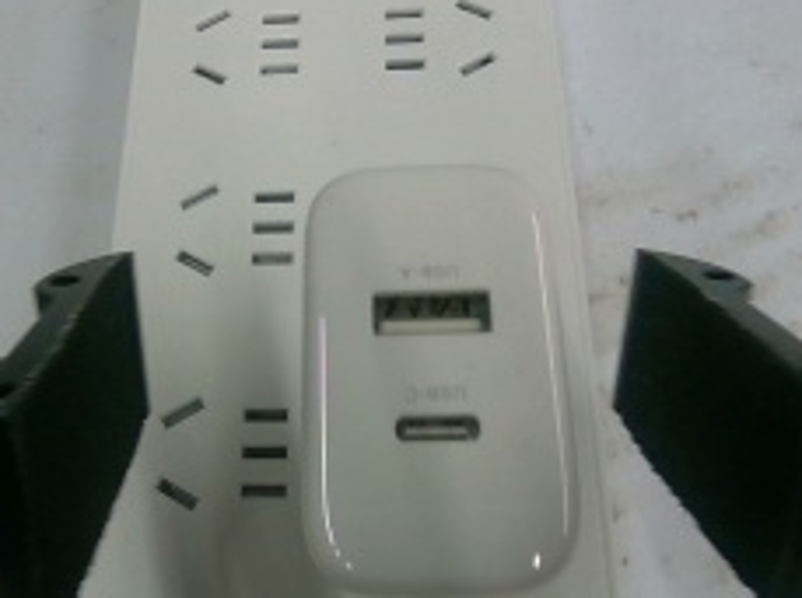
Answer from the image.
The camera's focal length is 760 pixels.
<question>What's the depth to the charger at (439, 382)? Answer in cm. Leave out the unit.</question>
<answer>12.4</answer>
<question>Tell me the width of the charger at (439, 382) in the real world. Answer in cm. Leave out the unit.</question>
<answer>4.1</answer>
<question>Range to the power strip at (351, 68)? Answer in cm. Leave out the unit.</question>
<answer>15.2</answer>
